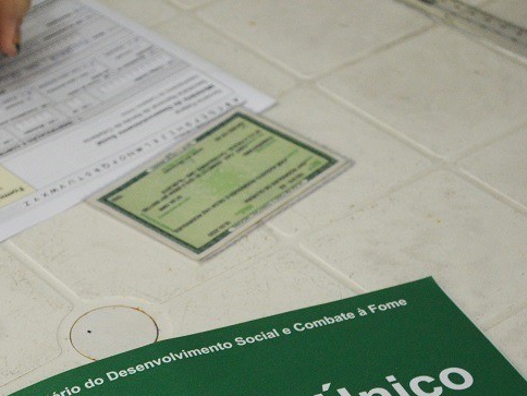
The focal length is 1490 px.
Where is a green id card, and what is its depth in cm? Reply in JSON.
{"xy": [221, 183], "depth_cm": 65.1}
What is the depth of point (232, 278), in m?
0.607
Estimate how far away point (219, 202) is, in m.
0.641
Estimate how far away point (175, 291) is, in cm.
60.4
